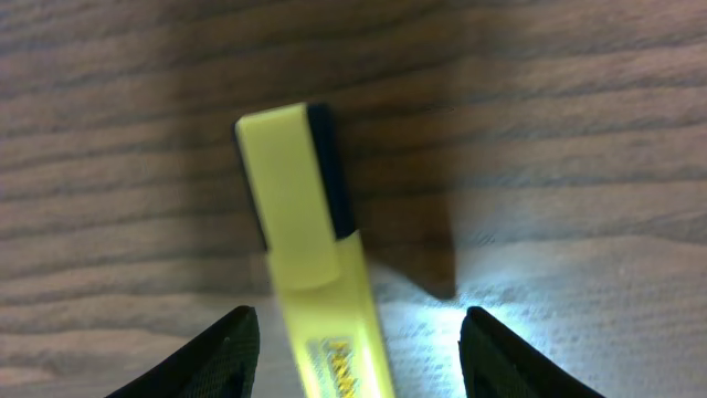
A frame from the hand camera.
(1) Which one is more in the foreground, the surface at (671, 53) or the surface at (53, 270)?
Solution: the surface at (671, 53)
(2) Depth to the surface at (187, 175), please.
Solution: 4.0 inches
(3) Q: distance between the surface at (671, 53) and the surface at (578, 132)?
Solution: 1.1 inches
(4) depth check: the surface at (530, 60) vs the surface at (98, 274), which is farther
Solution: the surface at (98, 274)
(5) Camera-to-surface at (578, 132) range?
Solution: 3.6 inches
